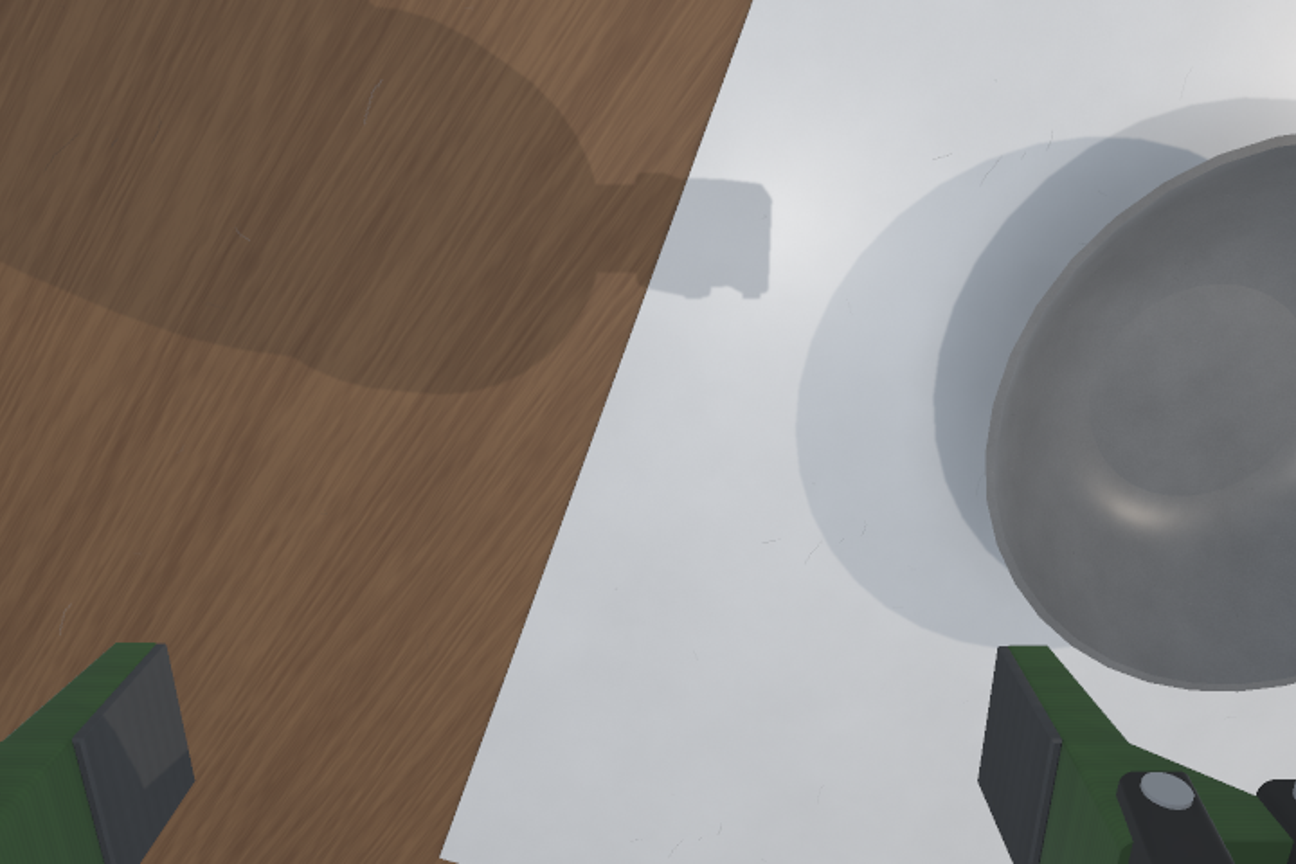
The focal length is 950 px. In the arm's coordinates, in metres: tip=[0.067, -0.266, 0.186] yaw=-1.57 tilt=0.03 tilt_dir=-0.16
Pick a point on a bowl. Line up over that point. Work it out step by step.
Bowl: pixel (1239, 420)
Spot straight below the gripper: (637, 319)
Offset right in the image ≈ 0.222 m
Offset up in the image ≈ -0.035 m
Image right, in the arm's axes = (cos(yaw), sin(yaw)) = (cos(-1.57), sin(-1.57)) = (0.001, -1.000)
Image up, in the arm's axes = (-sin(yaw), cos(yaw)) = (1.000, 0.001)
Move = offset right * image right + offset up * image up = 0.222 * (0.001, -1.000) + (-0.035) * (1.000, 0.001) = (-0.035, -0.222) m
Target = tip + move = (0.067, -0.266) + (-0.035, -0.222) = (0.032, -0.488) m
Length of the move = sqrt((-0.035)^2 + (-0.222)^2) = 0.225 m
Lined up before moving (within 0.02 m)? 0.225 >= 0.02, so no
